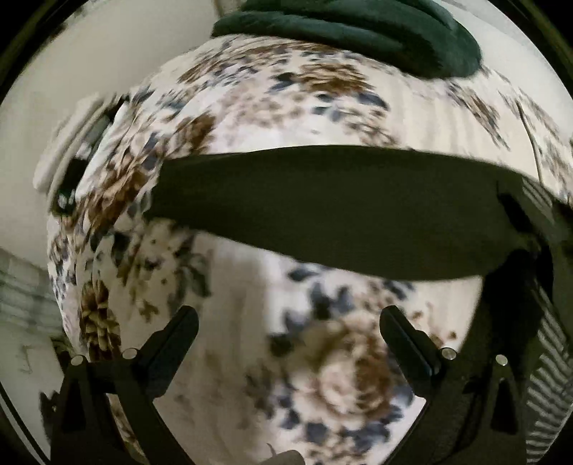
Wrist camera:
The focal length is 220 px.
> Say the depth of the point at (282, 54). No need to be exact.
It's about 372 mm away.
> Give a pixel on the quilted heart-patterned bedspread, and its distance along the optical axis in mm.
I'd need a view that shows the quilted heart-patterned bedspread, and this one doesn't.
> What's the distance from my viewpoint to the point at (282, 250)? No need to be exact.
Close to 193 mm.
> is there a floral bedspread here
yes
